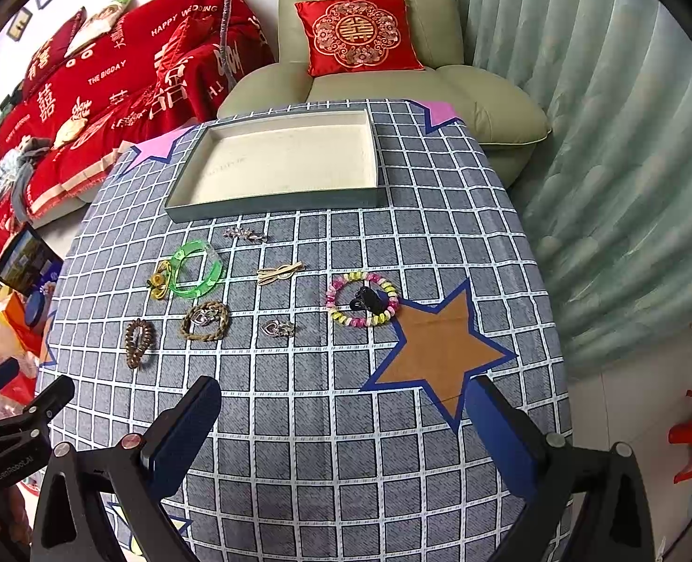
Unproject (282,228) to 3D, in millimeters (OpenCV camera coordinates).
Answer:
(-77, -63, 340)

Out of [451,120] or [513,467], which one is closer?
[513,467]

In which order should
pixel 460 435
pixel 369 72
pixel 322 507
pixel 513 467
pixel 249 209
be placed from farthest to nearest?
pixel 369 72 > pixel 249 209 > pixel 460 435 > pixel 322 507 > pixel 513 467

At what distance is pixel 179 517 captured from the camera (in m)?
0.181

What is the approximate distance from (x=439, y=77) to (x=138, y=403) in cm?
112.4

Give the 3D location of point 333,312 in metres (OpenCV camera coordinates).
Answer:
(-0.012, 0.031, 0.281)

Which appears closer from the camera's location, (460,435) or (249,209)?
(460,435)

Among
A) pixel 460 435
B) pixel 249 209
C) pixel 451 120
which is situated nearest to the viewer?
pixel 460 435

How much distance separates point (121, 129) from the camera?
2.497ft

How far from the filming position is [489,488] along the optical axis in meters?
0.195

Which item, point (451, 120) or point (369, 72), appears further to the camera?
point (369, 72)

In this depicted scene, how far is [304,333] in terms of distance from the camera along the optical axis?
27.6 centimetres

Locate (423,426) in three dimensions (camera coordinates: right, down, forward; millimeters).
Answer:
(70, 130, 231)

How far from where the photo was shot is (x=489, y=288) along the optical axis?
0.973ft

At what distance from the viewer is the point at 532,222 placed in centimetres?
79.3

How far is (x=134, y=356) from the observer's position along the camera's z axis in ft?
0.841

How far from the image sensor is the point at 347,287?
300 millimetres

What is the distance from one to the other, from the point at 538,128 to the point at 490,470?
84.8cm

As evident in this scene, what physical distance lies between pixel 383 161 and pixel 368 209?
101mm

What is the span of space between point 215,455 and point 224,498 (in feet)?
0.149

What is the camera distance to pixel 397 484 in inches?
8.10

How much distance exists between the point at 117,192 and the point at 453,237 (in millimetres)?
593

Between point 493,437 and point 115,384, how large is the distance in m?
0.376
